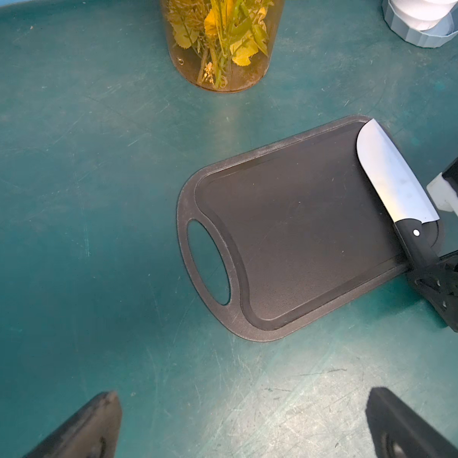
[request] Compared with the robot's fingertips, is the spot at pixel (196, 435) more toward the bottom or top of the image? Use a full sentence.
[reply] The spot at pixel (196, 435) is nearer the bottom of the image than the robot's fingertips.
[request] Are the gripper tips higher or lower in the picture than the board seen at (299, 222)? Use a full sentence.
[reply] In the picture, the gripper tips appear lower than the board seen at (299, 222).
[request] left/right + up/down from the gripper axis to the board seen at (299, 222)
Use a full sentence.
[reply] To line the gripper up with the board seen at (299, 222) in its own frame, it should move 6.4 centimetres right and 2.9 centimetres down.
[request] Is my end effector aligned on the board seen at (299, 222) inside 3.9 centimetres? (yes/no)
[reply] No
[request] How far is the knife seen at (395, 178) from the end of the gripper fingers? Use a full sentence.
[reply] The straight-line distance between the gripper tips and the knife seen at (395, 178) is 31.9 centimetres.
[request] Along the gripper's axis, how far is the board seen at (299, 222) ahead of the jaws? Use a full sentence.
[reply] The remaining forward travel before the fingers are even with the board seen at (299, 222) is 21.7 centimetres.
